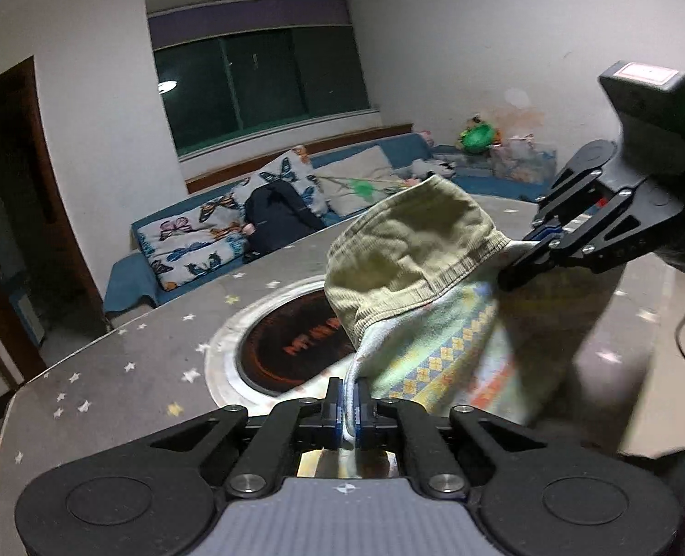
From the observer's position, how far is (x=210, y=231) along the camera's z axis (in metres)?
1.792

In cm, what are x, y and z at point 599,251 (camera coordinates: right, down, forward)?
(14.5, -1.8, 15.3)

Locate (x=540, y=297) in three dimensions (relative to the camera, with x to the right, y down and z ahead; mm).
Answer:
(141, 12, 214)

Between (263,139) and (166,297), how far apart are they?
161.7cm

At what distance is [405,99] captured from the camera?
9.250ft

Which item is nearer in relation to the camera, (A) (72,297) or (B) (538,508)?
(B) (538,508)

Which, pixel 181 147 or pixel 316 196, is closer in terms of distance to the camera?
pixel 316 196

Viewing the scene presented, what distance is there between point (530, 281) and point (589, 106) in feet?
7.306

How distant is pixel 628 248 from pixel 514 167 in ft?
7.091

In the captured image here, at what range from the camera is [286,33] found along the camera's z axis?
2.532 meters

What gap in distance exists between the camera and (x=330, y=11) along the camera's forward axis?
8.636 ft

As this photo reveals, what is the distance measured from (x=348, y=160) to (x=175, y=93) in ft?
5.095

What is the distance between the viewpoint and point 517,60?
1.794 m

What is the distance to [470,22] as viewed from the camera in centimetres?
190.6

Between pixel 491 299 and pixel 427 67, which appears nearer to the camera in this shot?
pixel 491 299

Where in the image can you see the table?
[130, 351]

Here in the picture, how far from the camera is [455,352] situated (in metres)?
0.182

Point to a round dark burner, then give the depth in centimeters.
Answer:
[296, 342], 42.2 centimeters

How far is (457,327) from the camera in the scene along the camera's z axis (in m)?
0.187
